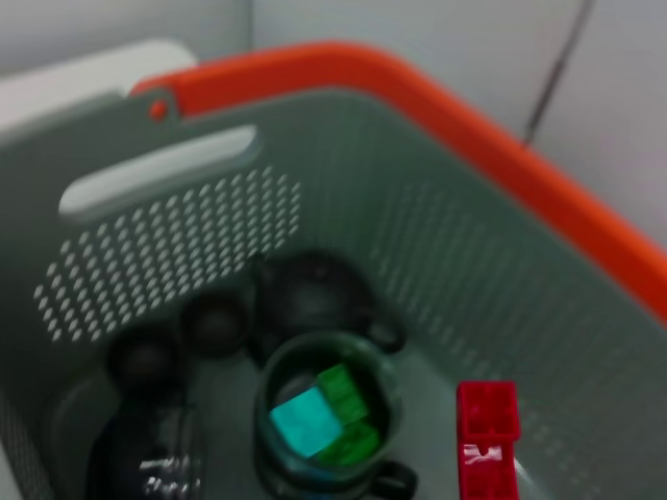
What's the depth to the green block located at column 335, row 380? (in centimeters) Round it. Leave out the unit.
36
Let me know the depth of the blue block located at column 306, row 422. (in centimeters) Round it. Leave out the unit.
35
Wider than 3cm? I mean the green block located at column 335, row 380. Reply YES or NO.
NO.
